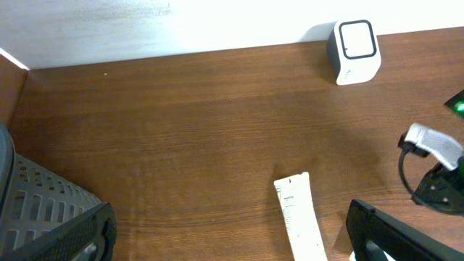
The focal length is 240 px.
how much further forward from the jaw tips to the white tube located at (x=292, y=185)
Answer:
28.1 cm or so.
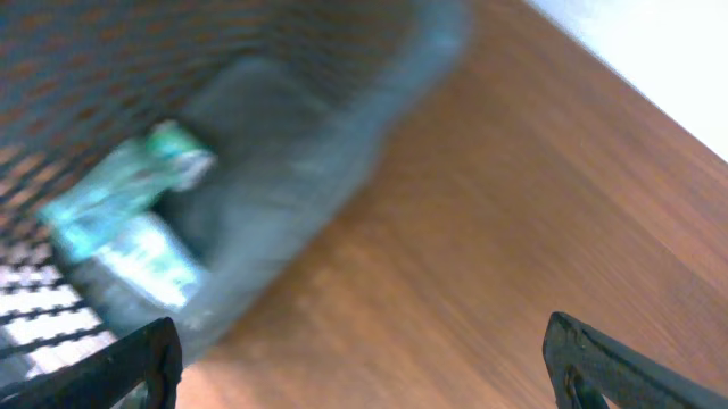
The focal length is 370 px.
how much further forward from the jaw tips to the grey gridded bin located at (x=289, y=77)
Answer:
33.7 cm or so.
